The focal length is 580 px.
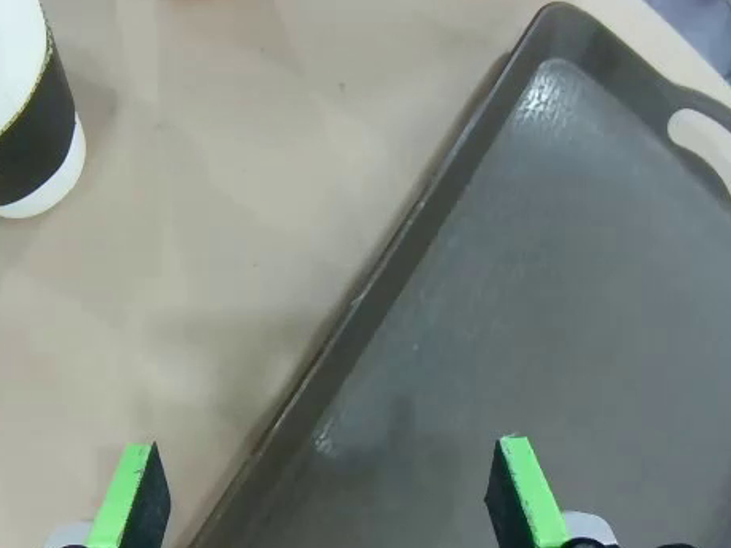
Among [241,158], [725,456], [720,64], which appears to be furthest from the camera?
[720,64]

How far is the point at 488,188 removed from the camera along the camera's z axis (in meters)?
0.275

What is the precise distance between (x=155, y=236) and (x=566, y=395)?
20.7 centimetres

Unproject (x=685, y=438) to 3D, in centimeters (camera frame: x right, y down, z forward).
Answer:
(18.1, 9.0, 28.1)

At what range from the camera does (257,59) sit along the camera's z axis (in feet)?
0.866

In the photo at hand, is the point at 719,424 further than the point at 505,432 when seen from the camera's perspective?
Yes

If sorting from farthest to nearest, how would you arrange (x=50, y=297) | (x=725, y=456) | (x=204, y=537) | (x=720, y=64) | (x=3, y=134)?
(x=720, y=64) > (x=725, y=456) > (x=50, y=297) > (x=204, y=537) > (x=3, y=134)

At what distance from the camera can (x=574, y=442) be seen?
0.870 ft

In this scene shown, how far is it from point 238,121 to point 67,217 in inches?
3.51

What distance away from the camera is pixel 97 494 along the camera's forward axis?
217 mm

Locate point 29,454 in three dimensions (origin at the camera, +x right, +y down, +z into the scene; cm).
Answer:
(-14.5, 7.8, 21.3)

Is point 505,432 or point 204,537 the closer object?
point 204,537

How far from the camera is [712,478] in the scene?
11.14 inches

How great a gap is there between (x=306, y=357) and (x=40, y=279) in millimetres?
123

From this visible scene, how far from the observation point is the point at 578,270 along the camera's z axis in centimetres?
28.0

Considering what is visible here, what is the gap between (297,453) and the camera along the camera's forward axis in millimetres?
235

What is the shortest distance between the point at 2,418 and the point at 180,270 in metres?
0.106

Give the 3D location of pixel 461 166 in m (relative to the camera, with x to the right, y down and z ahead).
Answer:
(0.044, -0.049, 0.259)

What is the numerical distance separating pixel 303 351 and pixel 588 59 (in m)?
0.224

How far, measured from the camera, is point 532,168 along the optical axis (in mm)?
283

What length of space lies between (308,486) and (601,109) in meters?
0.251

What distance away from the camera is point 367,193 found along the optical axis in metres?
0.265

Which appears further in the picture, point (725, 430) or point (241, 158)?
point (725, 430)
